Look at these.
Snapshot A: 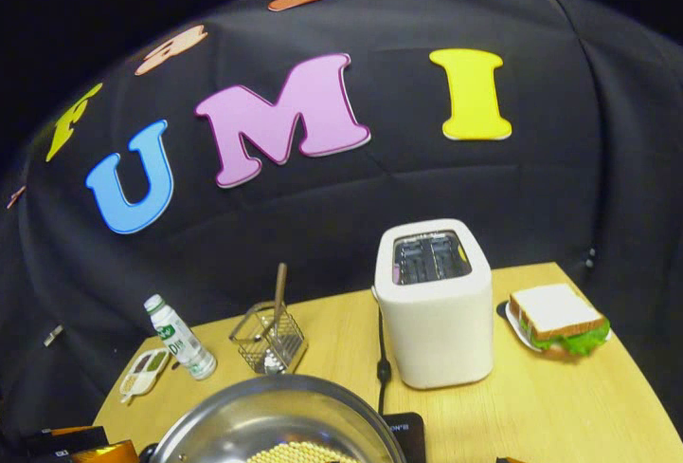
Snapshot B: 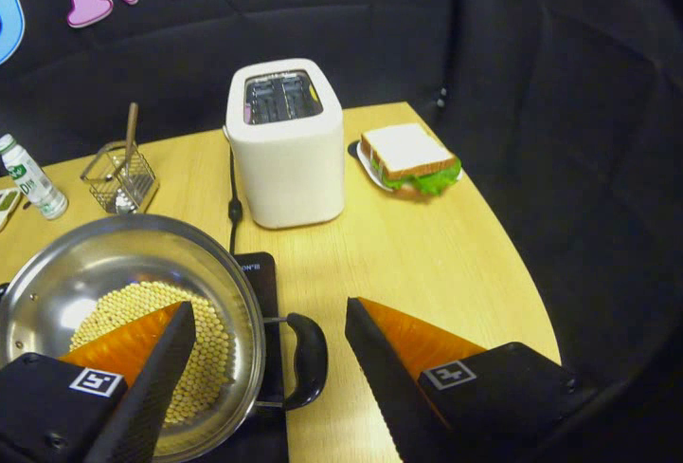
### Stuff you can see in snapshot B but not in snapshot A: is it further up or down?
down

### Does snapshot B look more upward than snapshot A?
no

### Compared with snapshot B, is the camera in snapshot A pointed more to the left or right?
left

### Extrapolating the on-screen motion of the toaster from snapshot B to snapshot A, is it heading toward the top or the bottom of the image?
the bottom

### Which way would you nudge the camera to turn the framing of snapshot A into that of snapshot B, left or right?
right

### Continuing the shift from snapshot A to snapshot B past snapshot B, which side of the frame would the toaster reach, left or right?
left

